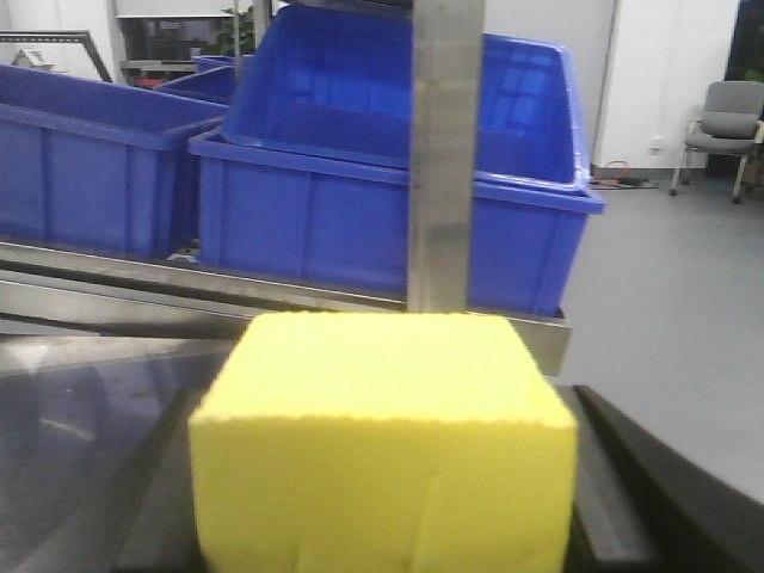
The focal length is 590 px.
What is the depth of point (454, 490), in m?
0.075
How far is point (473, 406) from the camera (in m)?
0.075
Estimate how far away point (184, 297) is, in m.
0.678
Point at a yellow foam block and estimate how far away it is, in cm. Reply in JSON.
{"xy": [382, 369], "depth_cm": 8.3}
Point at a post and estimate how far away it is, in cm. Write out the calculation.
Position in the image: (444, 155)
Endpoints: (410, 155), (474, 156)
Apparent size = sqrt((474 - 410)**2 + (156 - 155)**2) = 64 px
Real size ~ 6.1 cm
Depth = focal length * real size / apparent size = 590 * 6.1 / 64 = 56.2 cm
